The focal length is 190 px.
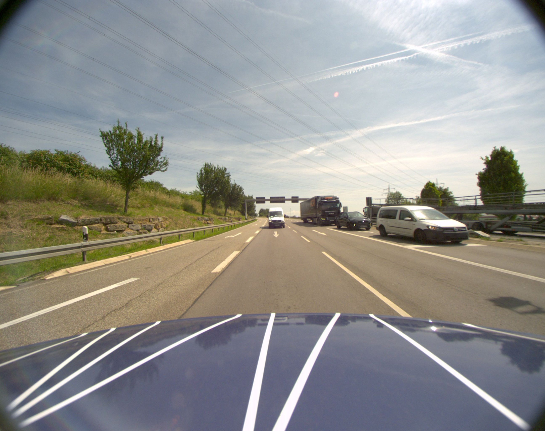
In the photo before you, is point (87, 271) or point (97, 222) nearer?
point (87, 271)

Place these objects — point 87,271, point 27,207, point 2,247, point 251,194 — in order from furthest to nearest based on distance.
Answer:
point 251,194, point 27,207, point 2,247, point 87,271

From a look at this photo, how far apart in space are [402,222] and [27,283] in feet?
47.1

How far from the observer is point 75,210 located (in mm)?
10202

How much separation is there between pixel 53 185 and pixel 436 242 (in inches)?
752

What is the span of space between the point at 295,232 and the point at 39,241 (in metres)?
14.8

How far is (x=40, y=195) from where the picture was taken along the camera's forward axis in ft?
30.8

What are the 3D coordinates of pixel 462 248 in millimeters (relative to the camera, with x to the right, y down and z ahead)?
(7935, 1276, 8061)

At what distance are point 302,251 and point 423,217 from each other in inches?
272

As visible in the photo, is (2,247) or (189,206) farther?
(189,206)

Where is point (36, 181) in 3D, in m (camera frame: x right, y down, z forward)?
(-12.40, -1.90, 9.99)

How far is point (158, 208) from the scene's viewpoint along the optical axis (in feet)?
56.5

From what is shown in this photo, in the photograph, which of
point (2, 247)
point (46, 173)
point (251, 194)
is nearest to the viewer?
point (2, 247)

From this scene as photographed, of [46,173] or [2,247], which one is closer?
[2,247]

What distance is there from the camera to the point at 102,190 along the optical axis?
12.8m

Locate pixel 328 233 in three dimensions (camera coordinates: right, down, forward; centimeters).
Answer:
(455, 129, 1578)

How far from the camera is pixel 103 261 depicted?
23.7 feet

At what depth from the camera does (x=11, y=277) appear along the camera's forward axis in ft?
20.0

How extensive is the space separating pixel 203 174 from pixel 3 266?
19.8 metres

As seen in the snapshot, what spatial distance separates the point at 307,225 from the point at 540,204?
19.4 meters

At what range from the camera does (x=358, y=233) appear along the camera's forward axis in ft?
47.8

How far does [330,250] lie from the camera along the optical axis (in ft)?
28.2

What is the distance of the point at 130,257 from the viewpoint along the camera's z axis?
26.4 ft
